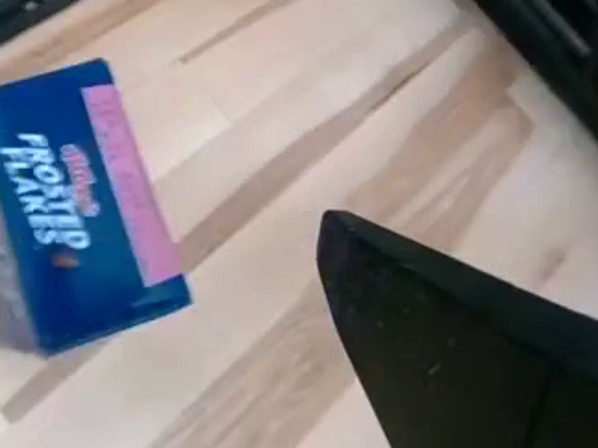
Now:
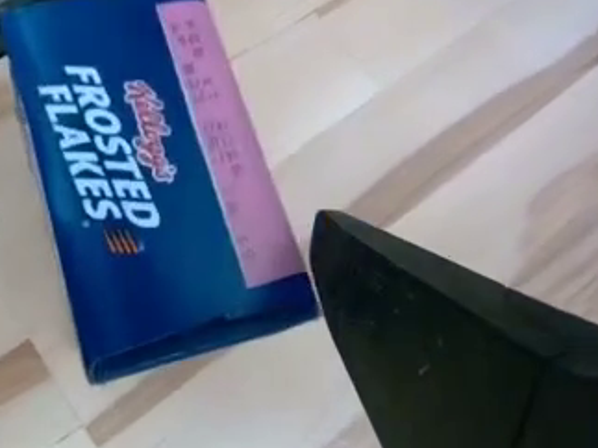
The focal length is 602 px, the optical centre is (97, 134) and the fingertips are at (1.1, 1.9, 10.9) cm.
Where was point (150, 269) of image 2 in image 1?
[82, 277]
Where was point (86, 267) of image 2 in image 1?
[36, 278]
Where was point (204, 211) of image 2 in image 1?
[117, 235]
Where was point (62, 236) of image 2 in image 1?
[19, 256]
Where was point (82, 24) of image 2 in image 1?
[31, 103]
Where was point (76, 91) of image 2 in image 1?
[28, 152]
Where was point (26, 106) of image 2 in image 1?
out of view
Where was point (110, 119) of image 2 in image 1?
[52, 172]
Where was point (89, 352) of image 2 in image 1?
[43, 338]
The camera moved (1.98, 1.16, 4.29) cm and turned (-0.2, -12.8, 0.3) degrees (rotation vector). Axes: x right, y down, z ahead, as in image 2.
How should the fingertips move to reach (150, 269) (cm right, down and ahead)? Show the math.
Match in image 1: (82, 277)
Lens distortion: small
Without the rotation = (82, 277) rotated by (0.2, 12.8, -0.3) degrees = (219, 277)
Parallax in x = 219 − 150 = 69 px
Pixels from centre = 219 − 97 = 122 px
Depth = (focal length × move right − pixels from centre × move ahead) / parallax = (602 × 1.98 − 122 × 4.29) / 69 = (1191.96 − 523.38) / 69 = 668.58 / 69 = 9.7 cm
Right of the camera = (x − centre x) × depth / focal length = (150 − 97) × 9.7 / 602 = 0.9 cm
Down from the camera = (y − centre y) × depth / focal length = (269 − 134) × 9.7 / 602 = 2.2 cm
From the fingertips = (right, down, depth) − fingertips = (0.9, 2.2, 9.7) − (1.1, 1.9, 10.9) = (-0.2, 0.3, -1.2) cm
If I closed now, would that point be between the fingertips? yes
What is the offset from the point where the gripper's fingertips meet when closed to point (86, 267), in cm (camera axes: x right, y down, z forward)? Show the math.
Match in image 1: (36, 278)
Lens distortion: small
Without the rotation = (36, 278) rotated by (0.2, 12.8, -0.3) degrees = (172, 276)
Parallax in x = 172 − 86 = 86 px
Pixels from centre = 172 − 97 = 75 px
Depth = (focal length × move right − pixels from centre × move ahead) / parallax = (602 × 1.98 − 75 × 4.29) / 86 = (1191.96 − 321.75) / 86 = 870.21 / 86 = 10.1 cm
Right of the camera = (x − centre x) × depth / focal length = (86 − 97) × 10.1 / 602 = -0.2 cm
Down from the camera = (y − centre y) × depth / focal length = (267 − 134) × 10.1 / 602 = 2.2 cm
From the fingertips = (right, down, depth) − fingertips = (-0.2, 2.2, 10.1) − (1.1, 1.9, 10.9) = (-1.3, 0.3, -0.8) cm
If I closed now, would that point be between the fingertips? yes
